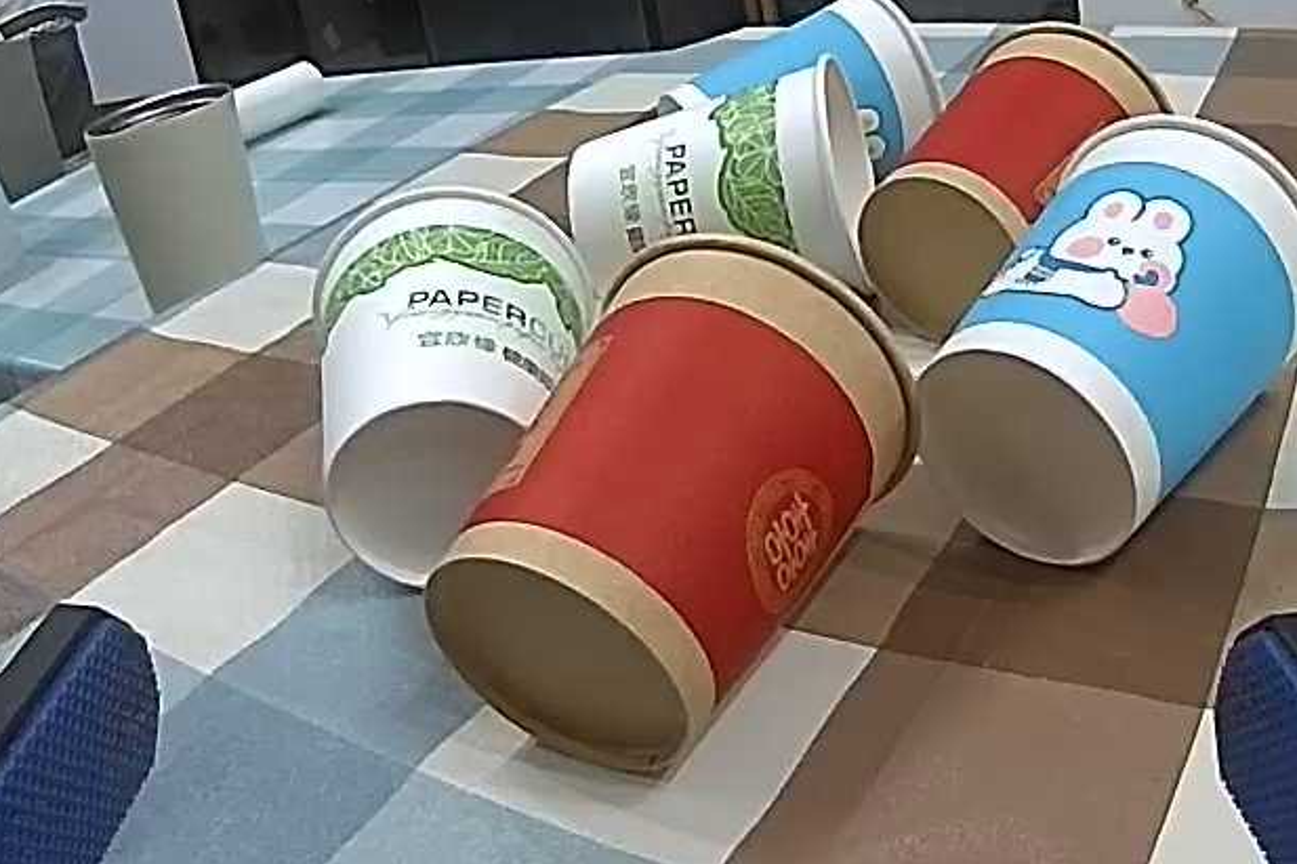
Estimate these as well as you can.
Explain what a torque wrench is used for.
It tightens a bolt or nut to a specific, set torque.
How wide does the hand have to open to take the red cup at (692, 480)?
6.3 centimetres
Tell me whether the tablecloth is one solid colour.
No, it is checked.
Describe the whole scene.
Several paper cups in red and brown, blue and white, and white and green lie tipped over on a checked tablecloth. A plain grey cylindrical object stands upright at the upper left, with dark surfaces behind the table. Two blue textured gripper fingers show at the lower corners.
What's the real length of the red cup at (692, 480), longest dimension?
10.7 centimetres
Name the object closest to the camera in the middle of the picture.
A red and brown paper cup
